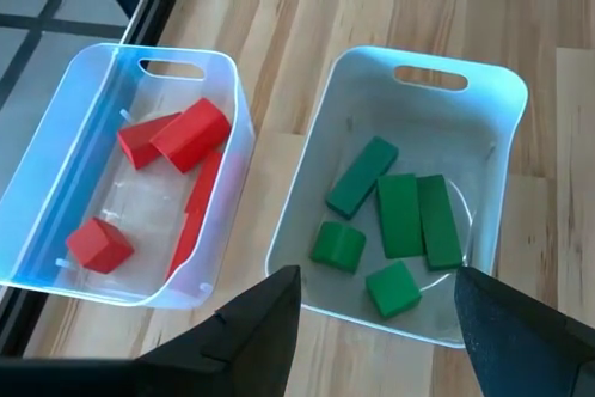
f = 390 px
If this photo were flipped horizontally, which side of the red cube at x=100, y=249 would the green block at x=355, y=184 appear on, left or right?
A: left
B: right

A

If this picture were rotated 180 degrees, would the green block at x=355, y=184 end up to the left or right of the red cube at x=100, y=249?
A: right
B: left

B

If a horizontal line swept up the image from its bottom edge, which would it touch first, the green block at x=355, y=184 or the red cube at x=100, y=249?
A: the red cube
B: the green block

A

